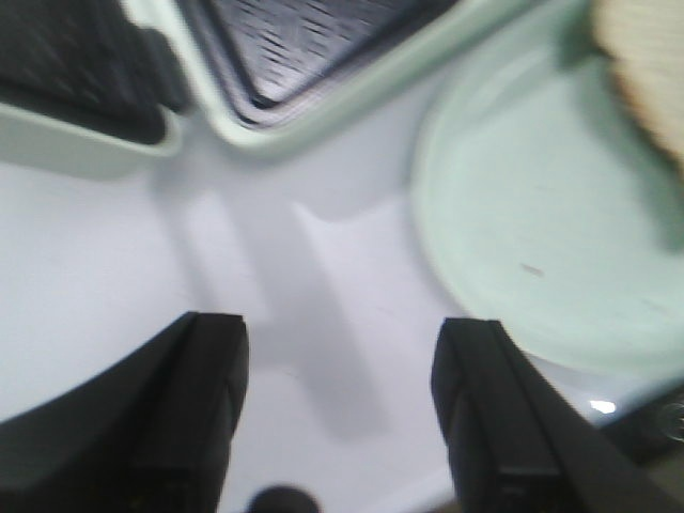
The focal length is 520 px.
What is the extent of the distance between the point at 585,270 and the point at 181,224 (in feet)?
0.76

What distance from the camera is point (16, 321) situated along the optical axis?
1.165 ft

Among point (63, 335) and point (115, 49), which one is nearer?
point (115, 49)

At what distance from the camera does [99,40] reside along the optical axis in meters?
0.23

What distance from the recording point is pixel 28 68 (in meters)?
0.19

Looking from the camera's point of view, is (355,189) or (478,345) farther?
(355,189)

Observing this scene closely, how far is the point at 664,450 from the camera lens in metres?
0.23

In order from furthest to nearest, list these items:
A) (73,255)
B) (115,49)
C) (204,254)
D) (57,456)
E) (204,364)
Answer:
(73,255), (204,254), (115,49), (204,364), (57,456)

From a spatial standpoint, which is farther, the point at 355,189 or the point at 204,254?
the point at 204,254

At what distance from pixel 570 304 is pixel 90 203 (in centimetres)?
30.2

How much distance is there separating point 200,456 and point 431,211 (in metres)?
0.21

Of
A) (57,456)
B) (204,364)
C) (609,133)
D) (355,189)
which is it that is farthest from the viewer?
(355,189)

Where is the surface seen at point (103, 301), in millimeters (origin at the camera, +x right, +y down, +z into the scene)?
(-153, 44, 337)

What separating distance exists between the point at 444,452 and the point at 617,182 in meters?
0.16

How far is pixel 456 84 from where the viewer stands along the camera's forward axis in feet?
0.89

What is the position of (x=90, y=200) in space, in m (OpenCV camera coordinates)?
(-0.170, -0.022, 0.356)

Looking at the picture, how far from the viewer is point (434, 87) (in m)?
0.30

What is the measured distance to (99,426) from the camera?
0.07m

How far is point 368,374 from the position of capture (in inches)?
11.03

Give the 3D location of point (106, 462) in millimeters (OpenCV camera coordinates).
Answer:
(-31, 30, 69)

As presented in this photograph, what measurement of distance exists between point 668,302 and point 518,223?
0.07 metres

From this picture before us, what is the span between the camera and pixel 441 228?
272mm

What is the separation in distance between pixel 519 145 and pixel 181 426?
0.23m
